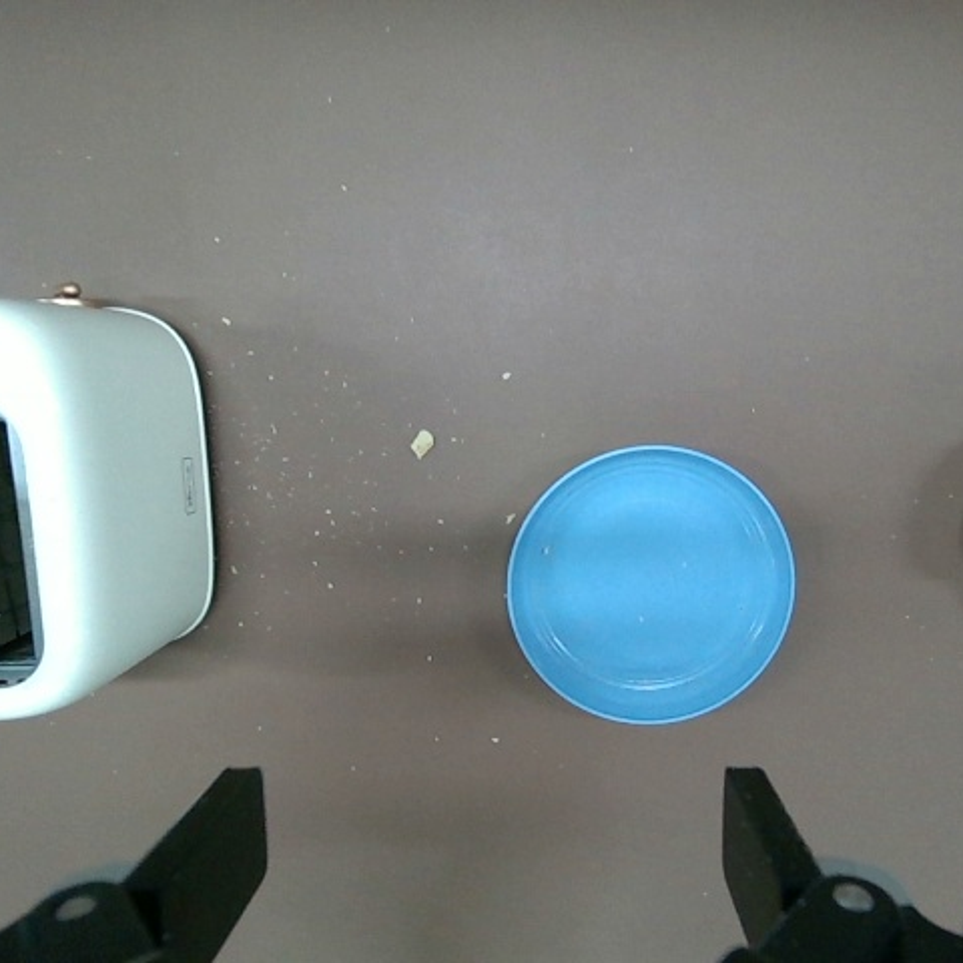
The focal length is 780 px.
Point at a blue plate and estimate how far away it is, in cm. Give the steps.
Location: (653, 560)
Edge pixels: (508, 584), (793, 584)
Apparent size = 793 - 508 = 285 px
Physical size ≈ 19.7 cm
Distance from the camera = focal length · physical size / apparent size = 780 · 19.7 / 285 = 53.9 cm
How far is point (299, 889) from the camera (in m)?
0.598
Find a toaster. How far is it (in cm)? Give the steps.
Location: (55, 412)
Edge pixels: (56, 299), (56, 707)
Apparent size = 707 - 299 = 408 px
Physical size ≈ 21.8 cm
Distance from the camera = focal length · physical size / apparent size = 780 · 21.8 / 408 = 41.7 cm
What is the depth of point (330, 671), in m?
0.571
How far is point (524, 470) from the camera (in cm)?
54.8
